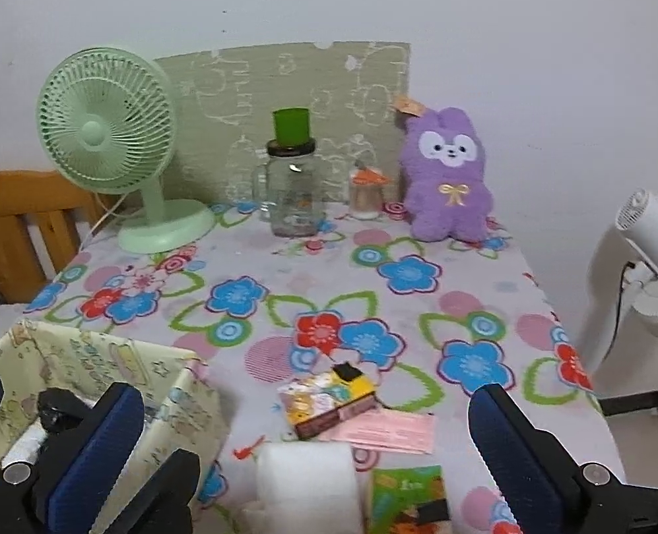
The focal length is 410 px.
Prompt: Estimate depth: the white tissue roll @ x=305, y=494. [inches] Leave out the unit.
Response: 9.6

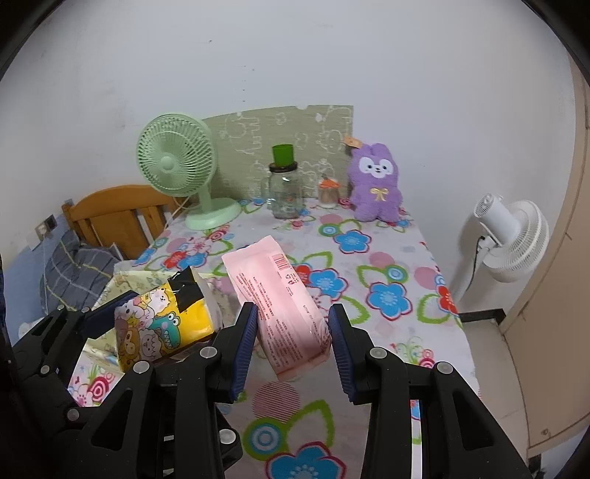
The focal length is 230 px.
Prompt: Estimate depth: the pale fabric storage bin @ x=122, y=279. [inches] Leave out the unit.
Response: 11.8

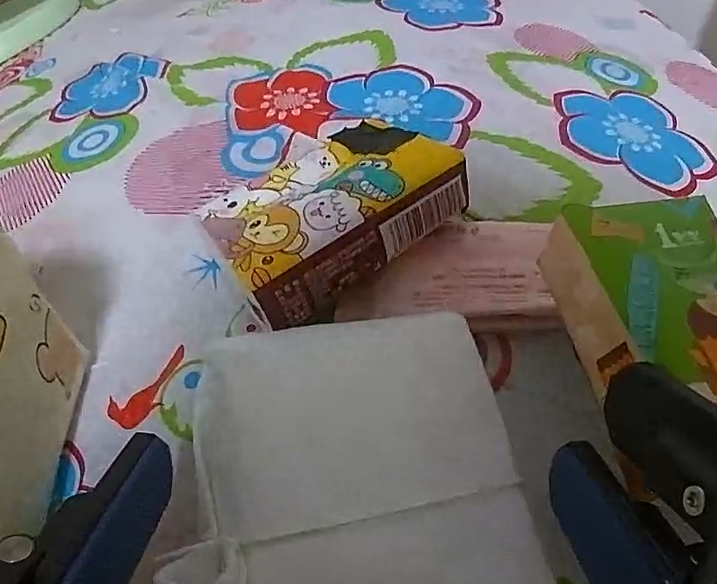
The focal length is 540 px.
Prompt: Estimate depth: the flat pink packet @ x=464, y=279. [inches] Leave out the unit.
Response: 6.1

